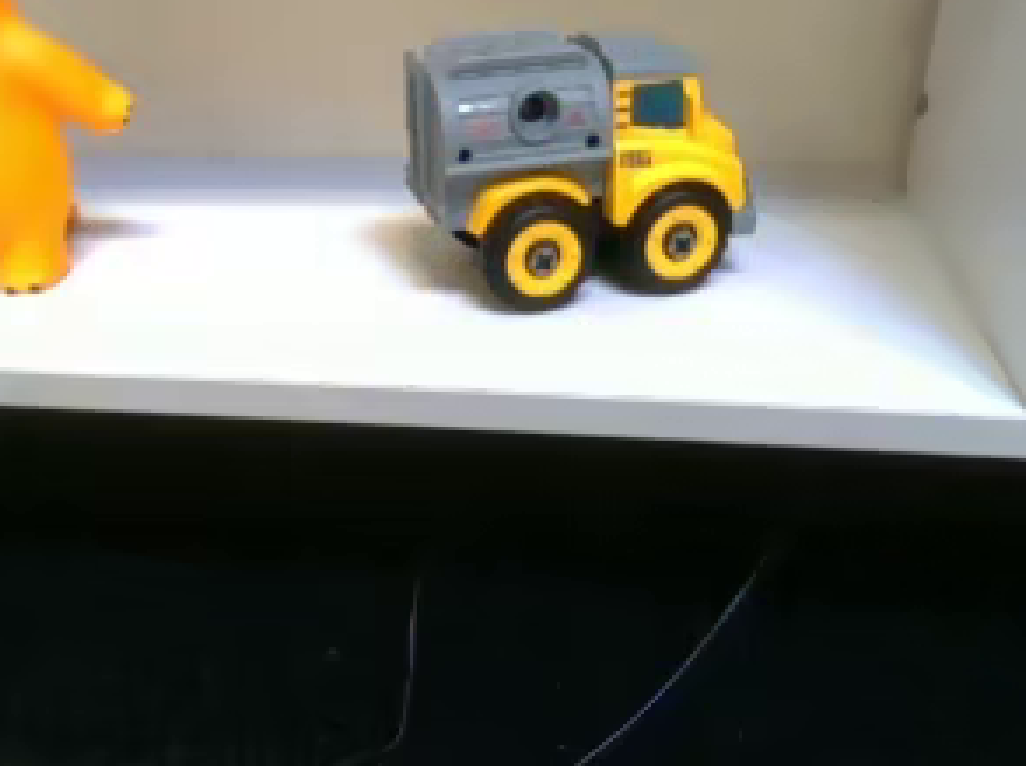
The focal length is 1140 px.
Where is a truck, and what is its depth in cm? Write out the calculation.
Pixel: (576, 166)
Opposite edges: (560, 35), (590, 275)
Size in pixels = √((590 − 560)² + (275 − 35)²) = 242 px
Physical size ≈ 6.7 cm
Depth = focal length × physical size / size in pixels = 1140 × 6.7 / 242 = 31.6 cm
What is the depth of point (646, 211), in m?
0.327
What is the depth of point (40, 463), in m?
0.454
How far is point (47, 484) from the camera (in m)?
0.441
